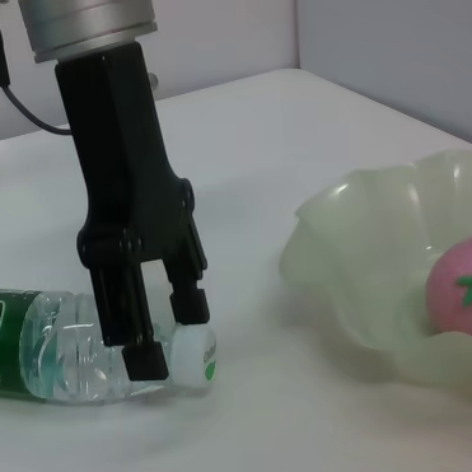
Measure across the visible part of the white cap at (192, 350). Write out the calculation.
Physical span ≈ 3.3 cm
Endpoints: (192, 325), (192, 388)
Apparent span = 388 - 325 = 63 px
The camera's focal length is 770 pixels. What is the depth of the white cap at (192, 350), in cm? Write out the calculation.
Depth = focal length * physical span / apparent span = 770 * 3.3 / 63 = 40.3 cm
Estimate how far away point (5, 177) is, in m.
0.734
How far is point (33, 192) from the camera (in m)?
0.694
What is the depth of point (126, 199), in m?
0.316
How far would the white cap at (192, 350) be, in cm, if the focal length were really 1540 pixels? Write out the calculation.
Depth = focal length * physical span / apparent span = 1540 * 3.3 / 63 = 80.7 cm
